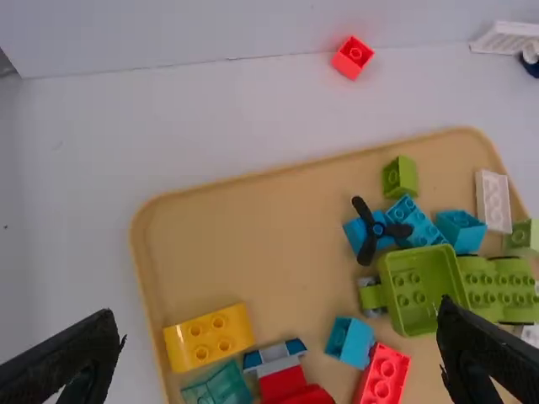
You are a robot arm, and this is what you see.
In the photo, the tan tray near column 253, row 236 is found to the left of the gripper.
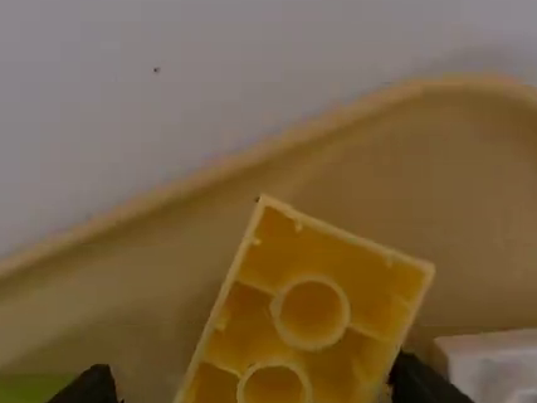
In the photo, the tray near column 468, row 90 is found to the right of the gripper.
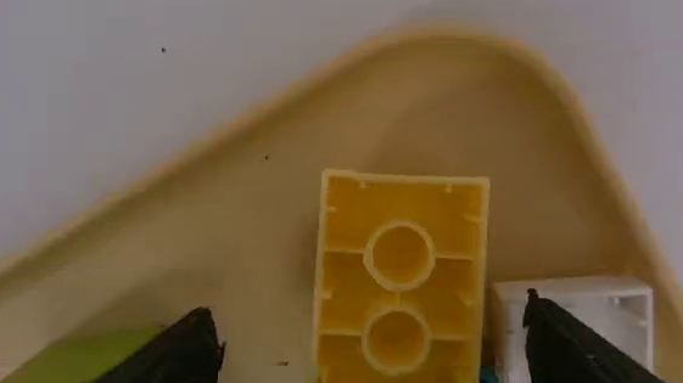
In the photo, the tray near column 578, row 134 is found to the right of the gripper.
